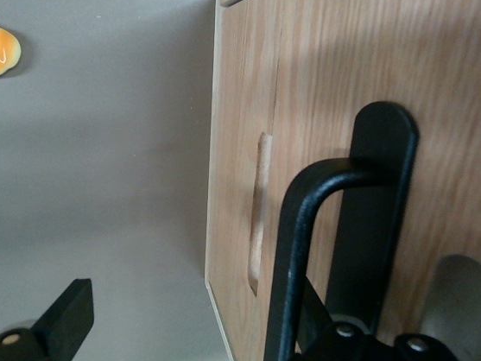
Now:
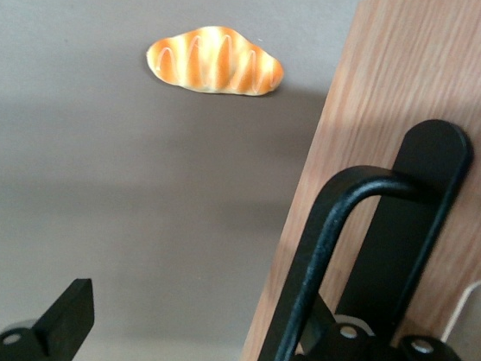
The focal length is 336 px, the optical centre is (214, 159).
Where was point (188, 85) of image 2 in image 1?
out of view
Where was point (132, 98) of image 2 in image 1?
out of view
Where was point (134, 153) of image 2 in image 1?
out of view
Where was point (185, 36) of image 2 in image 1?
out of view
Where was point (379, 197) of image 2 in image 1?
moved
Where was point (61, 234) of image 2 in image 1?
out of view
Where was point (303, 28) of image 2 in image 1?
out of view
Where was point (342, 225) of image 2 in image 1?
on the gripper
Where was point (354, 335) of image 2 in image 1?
on the gripper
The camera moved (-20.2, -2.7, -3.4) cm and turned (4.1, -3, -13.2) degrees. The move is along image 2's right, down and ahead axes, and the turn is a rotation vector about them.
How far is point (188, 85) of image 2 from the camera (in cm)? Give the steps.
Match in image 1: out of view, so can't triangulate
Depth by eye: about 32.0 cm
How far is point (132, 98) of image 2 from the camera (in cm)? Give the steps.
Match in image 1: out of view, so can't triangulate
Depth by eye: about 34.3 cm
